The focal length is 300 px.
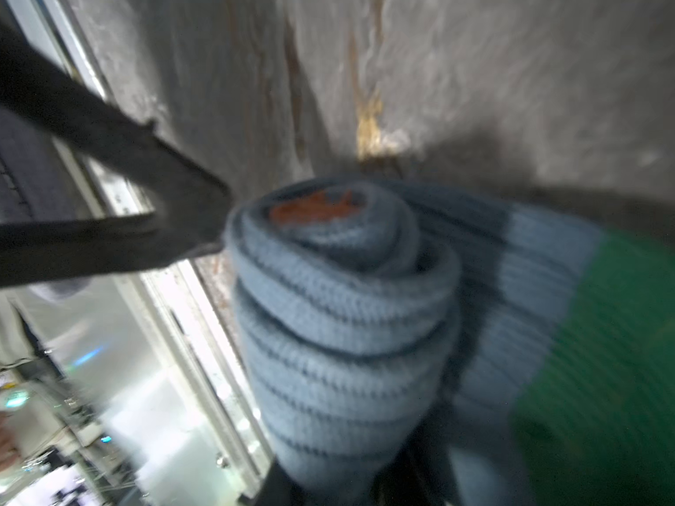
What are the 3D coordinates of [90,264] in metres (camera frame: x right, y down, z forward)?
(-0.053, 0.002, 0.065)

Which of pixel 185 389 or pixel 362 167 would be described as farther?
pixel 185 389

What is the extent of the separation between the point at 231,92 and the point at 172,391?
0.685 feet

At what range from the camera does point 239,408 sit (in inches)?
6.77

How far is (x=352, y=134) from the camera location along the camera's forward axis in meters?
0.069

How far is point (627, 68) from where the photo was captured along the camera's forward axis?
1.68 inches

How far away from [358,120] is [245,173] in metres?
0.043

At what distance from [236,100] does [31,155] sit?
120 mm

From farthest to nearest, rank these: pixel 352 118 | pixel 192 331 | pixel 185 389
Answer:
pixel 185 389 > pixel 192 331 > pixel 352 118

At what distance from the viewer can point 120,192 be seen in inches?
5.50

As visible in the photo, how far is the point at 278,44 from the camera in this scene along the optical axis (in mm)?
70

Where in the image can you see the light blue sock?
[342,309]

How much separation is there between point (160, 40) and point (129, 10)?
16 mm

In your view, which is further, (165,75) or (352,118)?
(165,75)

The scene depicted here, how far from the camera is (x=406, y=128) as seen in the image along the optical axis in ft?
0.204

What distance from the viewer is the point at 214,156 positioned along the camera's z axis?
98mm

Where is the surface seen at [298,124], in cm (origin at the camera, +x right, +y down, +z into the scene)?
(-1.0, -3.1, 7.6)

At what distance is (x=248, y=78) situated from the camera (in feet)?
0.256
